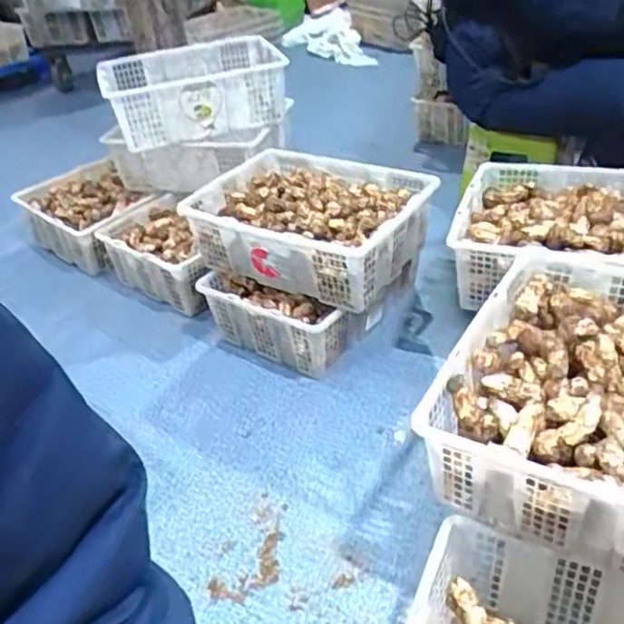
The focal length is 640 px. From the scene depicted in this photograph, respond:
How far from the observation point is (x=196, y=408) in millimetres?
1265

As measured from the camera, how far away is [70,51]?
2.326 metres

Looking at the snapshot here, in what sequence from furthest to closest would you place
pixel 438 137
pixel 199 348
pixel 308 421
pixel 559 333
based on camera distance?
1. pixel 438 137
2. pixel 199 348
3. pixel 308 421
4. pixel 559 333

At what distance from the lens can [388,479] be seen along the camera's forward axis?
1096 mm

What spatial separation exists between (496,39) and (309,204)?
444 millimetres

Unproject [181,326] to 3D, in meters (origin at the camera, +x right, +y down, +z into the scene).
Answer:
(-0.305, 0.033, 1.488)

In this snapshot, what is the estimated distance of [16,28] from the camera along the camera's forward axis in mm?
2288

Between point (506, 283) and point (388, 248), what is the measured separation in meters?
0.253

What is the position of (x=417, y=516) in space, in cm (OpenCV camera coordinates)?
(17.3, 33.4, 103.8)

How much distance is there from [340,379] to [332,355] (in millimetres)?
61

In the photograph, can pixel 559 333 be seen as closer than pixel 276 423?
Yes

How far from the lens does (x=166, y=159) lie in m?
1.602

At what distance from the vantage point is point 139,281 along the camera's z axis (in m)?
1.523

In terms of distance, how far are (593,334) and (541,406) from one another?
6.18 inches

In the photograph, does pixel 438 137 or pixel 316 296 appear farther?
pixel 438 137

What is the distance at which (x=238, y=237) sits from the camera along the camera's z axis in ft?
3.970

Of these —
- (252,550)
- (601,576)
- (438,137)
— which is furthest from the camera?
(438,137)

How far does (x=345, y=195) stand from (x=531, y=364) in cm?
53.7

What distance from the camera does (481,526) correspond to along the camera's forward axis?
33.29 inches

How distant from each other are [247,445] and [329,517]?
0.722ft

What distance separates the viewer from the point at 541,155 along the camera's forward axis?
140.4cm

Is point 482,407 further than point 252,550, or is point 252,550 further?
point 252,550

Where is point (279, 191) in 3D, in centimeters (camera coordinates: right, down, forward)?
(-6.7, -25.0, 132.1)
